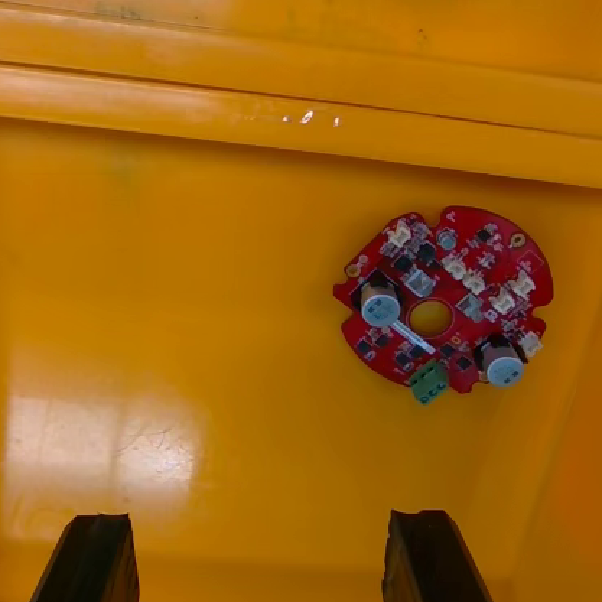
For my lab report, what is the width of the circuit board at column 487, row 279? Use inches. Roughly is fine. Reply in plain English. The physical width of the circuit board at column 487, row 279 comes out to 3 inches.
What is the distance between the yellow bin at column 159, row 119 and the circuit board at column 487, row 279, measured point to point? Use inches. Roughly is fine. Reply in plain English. The distance from the yellow bin at column 159, row 119 to the circuit board at column 487, row 279 is 6 inches.
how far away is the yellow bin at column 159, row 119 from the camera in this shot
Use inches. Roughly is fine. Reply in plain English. The picture puts the yellow bin at column 159, row 119 at a depth of 7 inches.
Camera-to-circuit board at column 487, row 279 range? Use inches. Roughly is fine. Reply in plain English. The range from the camera to the circuit board at column 487, row 279 is 10 inches.
